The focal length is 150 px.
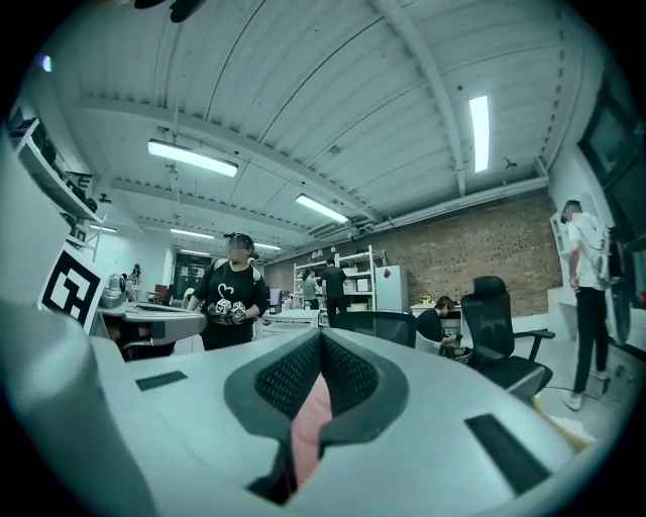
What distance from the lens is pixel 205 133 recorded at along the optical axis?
3.711 ft

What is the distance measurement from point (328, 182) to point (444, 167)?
192.3 centimetres

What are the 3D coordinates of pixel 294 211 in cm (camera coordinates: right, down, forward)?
(-69.7, -100.6, 341.2)

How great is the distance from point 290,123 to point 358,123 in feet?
2.57

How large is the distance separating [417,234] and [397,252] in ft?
1.98

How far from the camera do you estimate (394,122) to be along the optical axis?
4.325ft

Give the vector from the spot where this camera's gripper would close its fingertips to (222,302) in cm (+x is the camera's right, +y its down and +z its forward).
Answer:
(-72.7, 29.1, 84.5)

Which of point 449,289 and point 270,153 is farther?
point 449,289

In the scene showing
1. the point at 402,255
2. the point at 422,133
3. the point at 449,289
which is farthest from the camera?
the point at 402,255

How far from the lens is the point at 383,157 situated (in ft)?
6.08

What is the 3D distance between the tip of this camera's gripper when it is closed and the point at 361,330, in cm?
81.3

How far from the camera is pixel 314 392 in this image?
35.3 cm

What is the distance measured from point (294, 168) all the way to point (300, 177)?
163mm

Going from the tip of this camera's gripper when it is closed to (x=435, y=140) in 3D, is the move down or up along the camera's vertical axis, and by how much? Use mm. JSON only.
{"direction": "up", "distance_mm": 1536}

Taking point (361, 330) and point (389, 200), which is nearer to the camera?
point (361, 330)

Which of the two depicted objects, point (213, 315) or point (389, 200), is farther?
point (389, 200)

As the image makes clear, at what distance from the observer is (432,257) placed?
270.7cm

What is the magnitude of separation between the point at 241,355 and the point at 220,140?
2.14m

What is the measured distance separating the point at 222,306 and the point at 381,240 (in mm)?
3493

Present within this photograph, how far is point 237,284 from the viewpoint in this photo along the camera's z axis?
3.498 feet

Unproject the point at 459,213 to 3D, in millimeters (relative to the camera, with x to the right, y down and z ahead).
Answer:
(2691, -821, 2370)

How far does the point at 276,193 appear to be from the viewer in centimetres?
271.7

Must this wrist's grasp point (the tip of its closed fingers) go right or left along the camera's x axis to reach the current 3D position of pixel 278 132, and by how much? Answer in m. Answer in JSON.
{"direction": "left", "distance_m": 0.550}

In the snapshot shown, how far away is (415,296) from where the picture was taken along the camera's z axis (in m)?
2.84

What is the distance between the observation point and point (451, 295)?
7.656 ft

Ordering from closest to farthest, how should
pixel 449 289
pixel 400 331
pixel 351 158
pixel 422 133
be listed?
pixel 400 331 < pixel 422 133 < pixel 351 158 < pixel 449 289

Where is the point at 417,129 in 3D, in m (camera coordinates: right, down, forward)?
(1.118, -1.505, 1.343)
